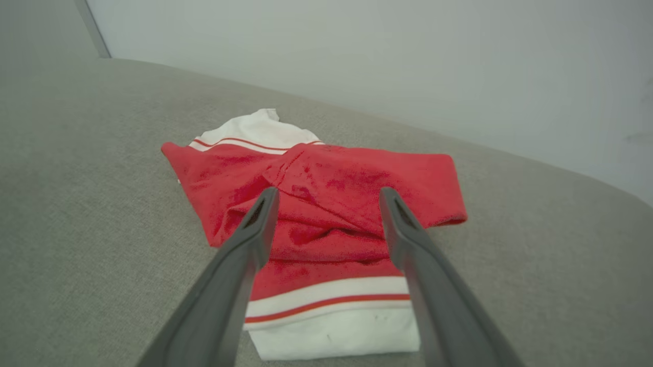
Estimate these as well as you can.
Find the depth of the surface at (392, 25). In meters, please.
0.465 m
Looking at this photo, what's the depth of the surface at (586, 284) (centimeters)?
21.7 cm
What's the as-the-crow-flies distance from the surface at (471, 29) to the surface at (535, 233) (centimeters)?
36.7 cm
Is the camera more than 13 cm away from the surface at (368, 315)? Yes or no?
yes
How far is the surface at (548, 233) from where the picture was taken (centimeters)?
25.6 cm
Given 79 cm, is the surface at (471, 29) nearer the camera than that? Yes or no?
yes
